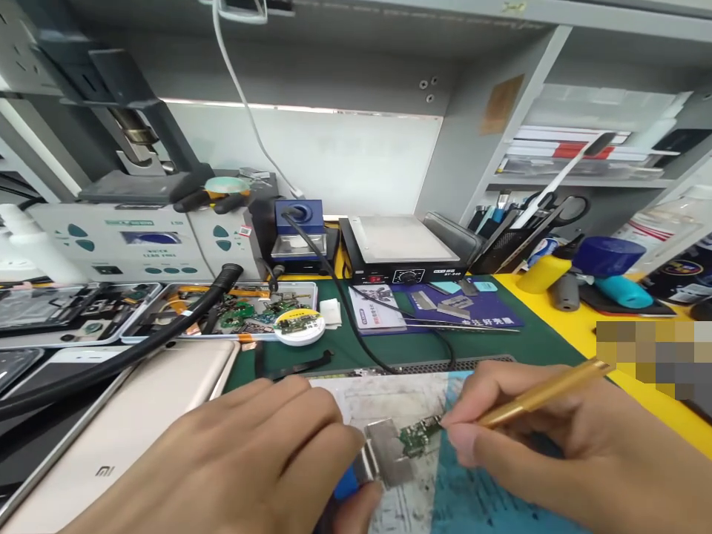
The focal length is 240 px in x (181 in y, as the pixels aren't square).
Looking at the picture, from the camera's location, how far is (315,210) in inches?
13.64

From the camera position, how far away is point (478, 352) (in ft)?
0.782

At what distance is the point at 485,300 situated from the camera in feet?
1.035

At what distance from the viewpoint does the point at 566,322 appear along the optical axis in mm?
291

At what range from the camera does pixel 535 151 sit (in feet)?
0.964

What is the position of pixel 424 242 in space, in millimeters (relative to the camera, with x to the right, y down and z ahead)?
(98, -47, 344)

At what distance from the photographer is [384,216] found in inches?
17.17

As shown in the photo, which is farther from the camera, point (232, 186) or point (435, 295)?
point (435, 295)

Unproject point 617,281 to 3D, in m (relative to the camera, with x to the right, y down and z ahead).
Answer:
(0.347, 0.025, 0.321)

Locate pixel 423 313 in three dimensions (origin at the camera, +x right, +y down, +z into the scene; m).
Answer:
(0.081, 0.074, 0.286)

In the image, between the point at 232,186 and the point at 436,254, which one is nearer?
the point at 232,186

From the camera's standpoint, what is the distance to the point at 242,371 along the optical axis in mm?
212

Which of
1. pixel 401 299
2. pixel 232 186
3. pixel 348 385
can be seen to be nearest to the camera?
pixel 348 385

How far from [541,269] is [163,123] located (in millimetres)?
481

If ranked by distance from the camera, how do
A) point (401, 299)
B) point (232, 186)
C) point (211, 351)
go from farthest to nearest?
point (401, 299)
point (232, 186)
point (211, 351)

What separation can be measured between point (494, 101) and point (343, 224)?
28.5 centimetres

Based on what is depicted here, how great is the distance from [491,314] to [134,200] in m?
0.422

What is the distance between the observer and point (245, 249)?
0.262m

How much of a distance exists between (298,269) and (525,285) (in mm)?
325

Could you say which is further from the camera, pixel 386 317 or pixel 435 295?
pixel 435 295

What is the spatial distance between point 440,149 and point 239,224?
0.380 metres

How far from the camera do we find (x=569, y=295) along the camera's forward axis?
310 mm

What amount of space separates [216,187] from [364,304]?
23.9 cm
